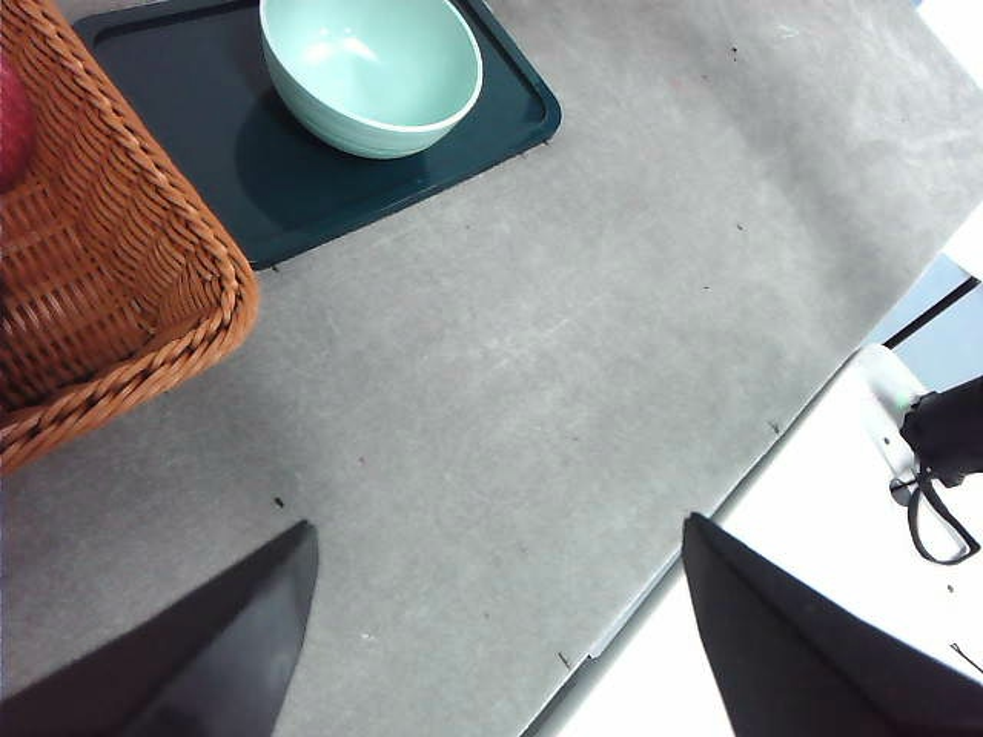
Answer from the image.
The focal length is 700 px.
How big is the sideways gap from the hand to the dark tray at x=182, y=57, and which way (centimetres)? Round it. left by 18 cm
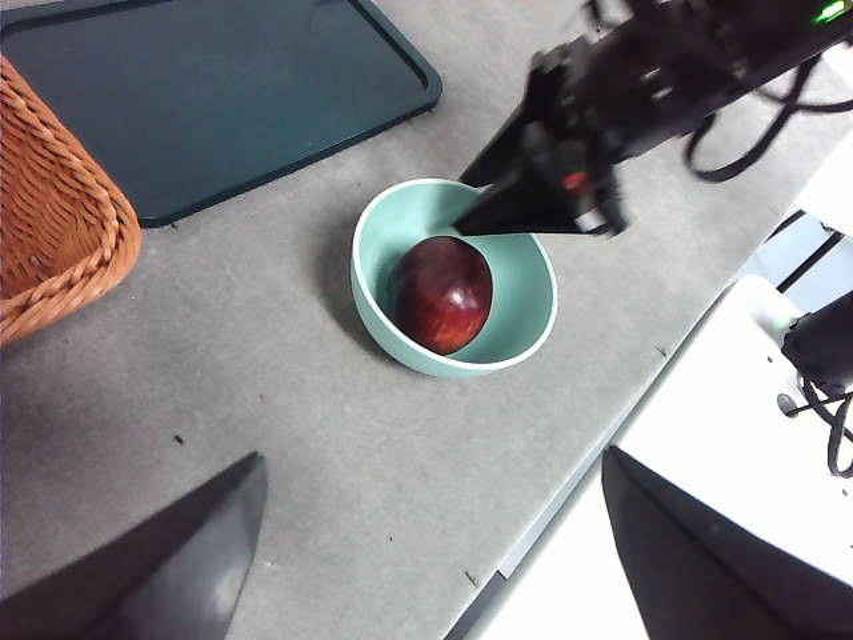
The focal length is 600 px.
How big is the sideways gap from the hand to the dark tray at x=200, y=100, and which way (centimetres)? Round it. left by 15 cm
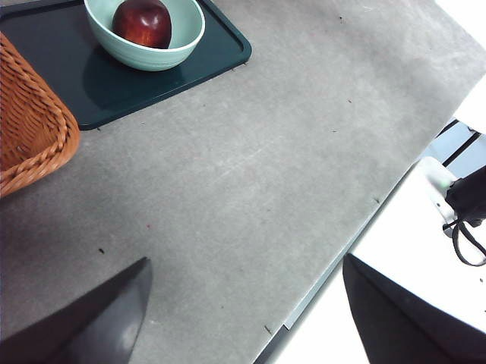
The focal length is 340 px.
How big is the sideways gap from the hand to the dark tray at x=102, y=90, and which way (centimetres)? Round it. left by 15 cm
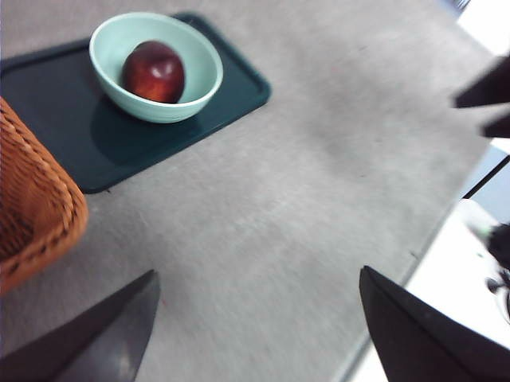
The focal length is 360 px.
How big is the sideways gap from the hand to the wicker basket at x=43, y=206, and which way (centimetres)? Round it. left by 16 cm
